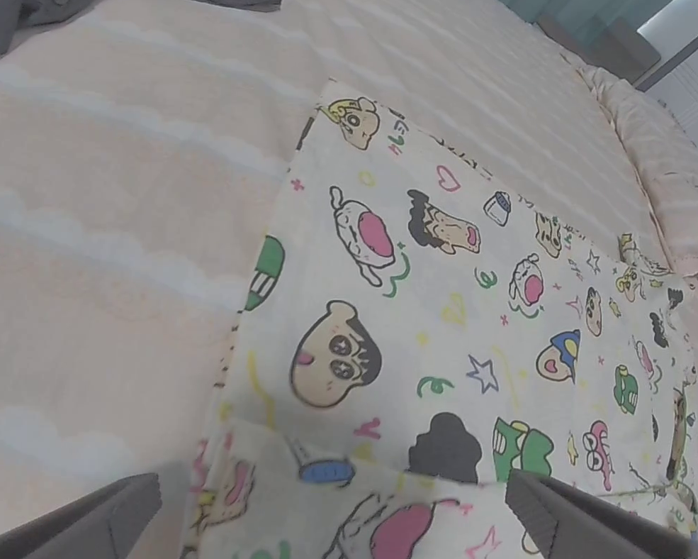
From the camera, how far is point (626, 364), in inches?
11.8 in

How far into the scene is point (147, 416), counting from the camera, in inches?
4.5 in

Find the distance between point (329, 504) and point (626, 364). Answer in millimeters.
329 mm

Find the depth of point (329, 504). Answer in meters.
0.117 m

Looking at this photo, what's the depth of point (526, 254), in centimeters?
27.9 cm

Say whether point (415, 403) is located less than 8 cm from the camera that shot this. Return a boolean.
false

